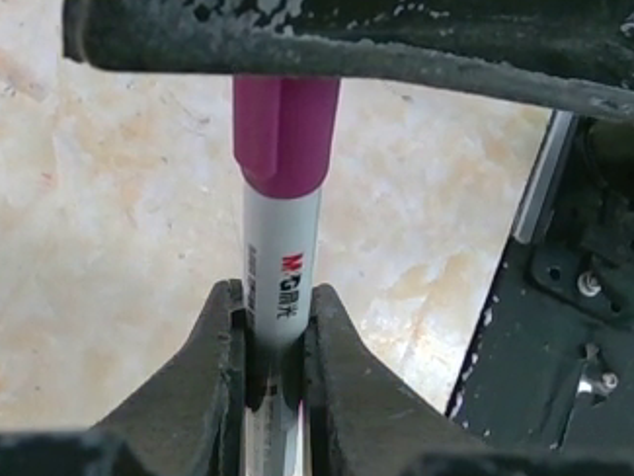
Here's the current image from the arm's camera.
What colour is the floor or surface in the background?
It is a mottled cream or beige colour.
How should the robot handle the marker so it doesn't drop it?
Keep a firm, steady grip on its barrel and avoid pulling on the cap, which could come off.
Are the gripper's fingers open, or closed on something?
The gripper's fingers are closed around a marker.
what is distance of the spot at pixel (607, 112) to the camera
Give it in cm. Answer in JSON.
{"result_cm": 8.6}
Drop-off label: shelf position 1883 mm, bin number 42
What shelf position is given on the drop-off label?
The shelf position is 1883 mm.
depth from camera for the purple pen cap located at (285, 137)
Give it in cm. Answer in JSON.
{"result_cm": 8.8}
